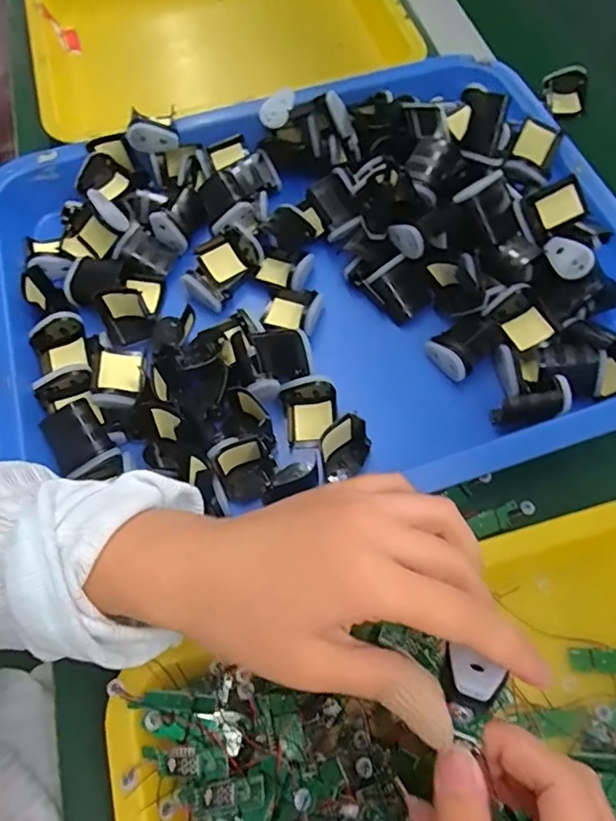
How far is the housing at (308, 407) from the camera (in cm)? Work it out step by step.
Opposite edges: (309, 376), (309, 447)
Real size ≈ 4.6 cm
Size in pixels = 447 − 376 = 71 px
Focal length ≈ 540 px
Distance = focal length × real size ÷ size in pixels = 540 × 4.6 ÷ 71 = 35.0 cm
